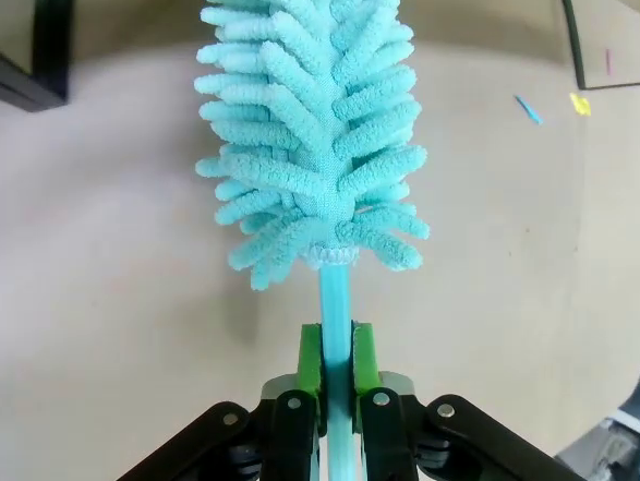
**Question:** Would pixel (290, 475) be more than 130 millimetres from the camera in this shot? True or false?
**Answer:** False.

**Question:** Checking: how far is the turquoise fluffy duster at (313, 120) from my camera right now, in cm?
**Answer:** 10.1 centimetres.

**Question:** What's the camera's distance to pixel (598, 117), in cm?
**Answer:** 29.5 centimetres.

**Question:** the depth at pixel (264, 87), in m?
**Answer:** 0.099 metres.

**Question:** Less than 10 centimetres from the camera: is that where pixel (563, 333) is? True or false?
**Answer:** False.

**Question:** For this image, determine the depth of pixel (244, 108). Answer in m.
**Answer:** 0.108 metres.

